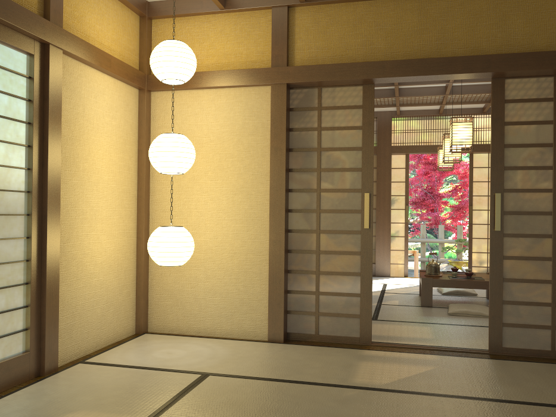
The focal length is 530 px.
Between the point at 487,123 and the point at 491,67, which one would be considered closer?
the point at 491,67

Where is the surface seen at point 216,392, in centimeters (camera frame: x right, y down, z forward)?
(-37, 112, 321)

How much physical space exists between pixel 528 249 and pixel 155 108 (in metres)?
3.44

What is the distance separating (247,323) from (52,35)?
2740mm

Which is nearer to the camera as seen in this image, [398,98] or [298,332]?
[298,332]

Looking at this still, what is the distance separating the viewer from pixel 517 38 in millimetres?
4168

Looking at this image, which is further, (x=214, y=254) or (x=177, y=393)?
(x=214, y=254)

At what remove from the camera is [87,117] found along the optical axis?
13.3ft

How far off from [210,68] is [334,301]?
92.3 inches

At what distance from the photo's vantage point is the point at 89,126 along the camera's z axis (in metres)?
4.07

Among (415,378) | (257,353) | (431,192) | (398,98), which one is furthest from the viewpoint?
(431,192)

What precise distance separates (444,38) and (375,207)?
5.56m

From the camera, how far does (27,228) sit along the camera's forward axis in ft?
11.3

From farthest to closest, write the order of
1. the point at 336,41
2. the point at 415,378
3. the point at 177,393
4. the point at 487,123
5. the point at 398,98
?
the point at 487,123, the point at 398,98, the point at 336,41, the point at 415,378, the point at 177,393

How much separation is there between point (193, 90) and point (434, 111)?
5.82 meters

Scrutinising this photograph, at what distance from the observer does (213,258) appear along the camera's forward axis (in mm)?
4729

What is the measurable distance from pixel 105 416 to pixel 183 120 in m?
2.78

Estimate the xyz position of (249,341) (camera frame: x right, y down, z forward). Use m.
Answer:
(-0.25, 1.14, 4.54)

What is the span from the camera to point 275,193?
456 cm

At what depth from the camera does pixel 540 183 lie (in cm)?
423

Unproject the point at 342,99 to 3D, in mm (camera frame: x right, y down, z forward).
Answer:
(564, -946, 4612)

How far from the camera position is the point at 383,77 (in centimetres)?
434

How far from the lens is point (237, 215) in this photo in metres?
4.68
